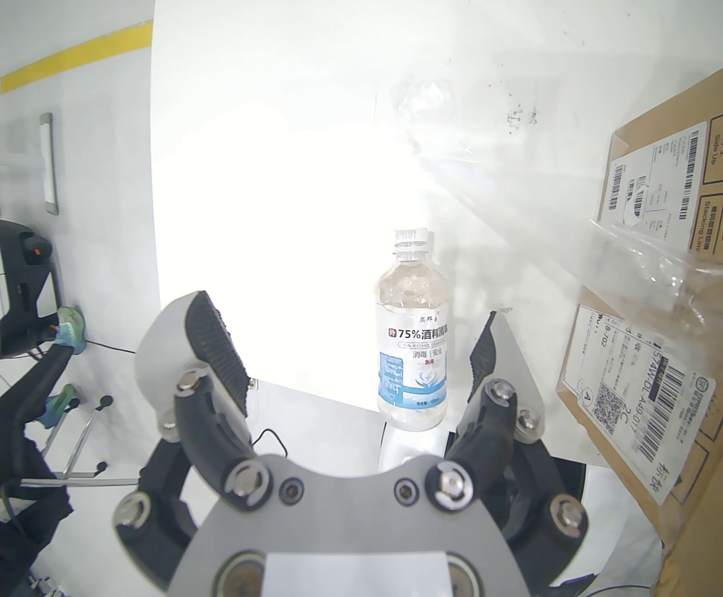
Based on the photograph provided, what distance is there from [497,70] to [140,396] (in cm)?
184.7

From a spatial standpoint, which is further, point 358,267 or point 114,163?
point 114,163

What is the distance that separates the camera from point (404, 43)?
22.6 centimetres

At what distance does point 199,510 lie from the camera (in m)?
1.424

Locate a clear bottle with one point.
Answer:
(413, 350)

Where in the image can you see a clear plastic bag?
[452, 129]

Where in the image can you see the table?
[282,168]

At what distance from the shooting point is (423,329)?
219 millimetres

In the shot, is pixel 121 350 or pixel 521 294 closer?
pixel 521 294

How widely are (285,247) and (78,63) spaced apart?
169.0 cm

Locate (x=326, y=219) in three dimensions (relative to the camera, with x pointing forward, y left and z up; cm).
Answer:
(28.2, 2.7, 8.6)

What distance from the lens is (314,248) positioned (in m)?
0.293

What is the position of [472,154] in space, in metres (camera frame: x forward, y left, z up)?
(0.232, -0.105, 0.129)

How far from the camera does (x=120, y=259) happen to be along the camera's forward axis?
3.953 ft

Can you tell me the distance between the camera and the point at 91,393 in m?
1.509

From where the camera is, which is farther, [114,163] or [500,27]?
[114,163]

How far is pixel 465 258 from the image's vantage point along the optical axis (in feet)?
0.832

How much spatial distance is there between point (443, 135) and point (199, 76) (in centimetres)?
27.6

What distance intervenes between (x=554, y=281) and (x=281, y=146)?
0.970ft

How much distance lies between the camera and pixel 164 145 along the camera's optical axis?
316mm
